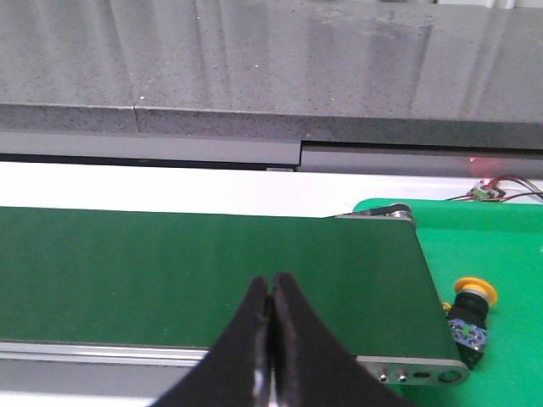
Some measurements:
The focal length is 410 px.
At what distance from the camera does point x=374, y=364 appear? Roughly 0.301m from the viewpoint.
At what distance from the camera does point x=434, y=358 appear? Roughly 0.303m from the viewpoint.
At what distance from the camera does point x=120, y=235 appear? Roughly 0.406m from the viewpoint.
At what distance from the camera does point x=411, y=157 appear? Roughly 0.602m from the viewpoint.
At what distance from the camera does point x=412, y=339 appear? Roughly 0.314m from the viewpoint.
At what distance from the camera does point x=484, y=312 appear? Roughly 0.385m from the viewpoint.
